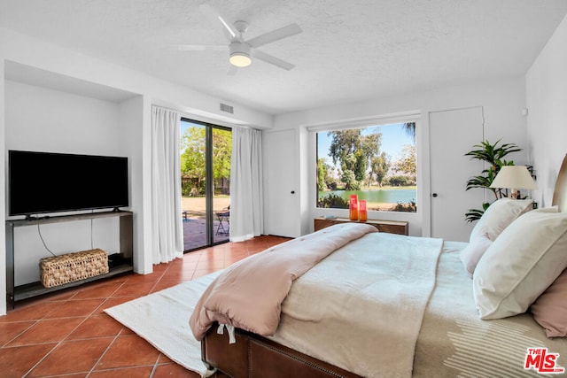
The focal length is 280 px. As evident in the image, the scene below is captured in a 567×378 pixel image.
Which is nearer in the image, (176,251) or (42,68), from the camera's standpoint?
(42,68)

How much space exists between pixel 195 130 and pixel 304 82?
206 cm

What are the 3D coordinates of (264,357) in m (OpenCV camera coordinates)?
(-0.10, 0.87, 1.42)

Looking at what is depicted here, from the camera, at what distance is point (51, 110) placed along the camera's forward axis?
3217mm

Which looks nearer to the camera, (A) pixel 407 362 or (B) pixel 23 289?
(A) pixel 407 362

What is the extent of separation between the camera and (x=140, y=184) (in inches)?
137

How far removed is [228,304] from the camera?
146 centimetres

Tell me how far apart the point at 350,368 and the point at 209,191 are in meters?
4.11

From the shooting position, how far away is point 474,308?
3.83ft

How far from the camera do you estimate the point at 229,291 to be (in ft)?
4.96

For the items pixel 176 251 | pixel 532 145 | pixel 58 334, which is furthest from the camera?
pixel 176 251

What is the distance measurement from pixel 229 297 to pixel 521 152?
4.20 meters

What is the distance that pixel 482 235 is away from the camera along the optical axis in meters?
1.95

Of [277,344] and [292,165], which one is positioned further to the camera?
[292,165]

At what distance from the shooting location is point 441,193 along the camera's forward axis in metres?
4.17

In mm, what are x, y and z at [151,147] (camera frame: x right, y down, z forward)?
(-1864, -590, 3900)

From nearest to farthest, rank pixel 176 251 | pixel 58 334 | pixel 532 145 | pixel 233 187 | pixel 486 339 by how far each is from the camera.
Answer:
pixel 486 339 < pixel 58 334 < pixel 532 145 < pixel 176 251 < pixel 233 187

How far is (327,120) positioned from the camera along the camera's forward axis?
16.8 feet

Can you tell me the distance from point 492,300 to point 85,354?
2.44 m

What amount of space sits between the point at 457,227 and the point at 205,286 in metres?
3.62

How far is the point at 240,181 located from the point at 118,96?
8.05 ft

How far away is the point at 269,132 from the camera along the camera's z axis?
5875mm

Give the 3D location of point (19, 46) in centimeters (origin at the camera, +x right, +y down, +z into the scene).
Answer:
(-241, -130, 251)
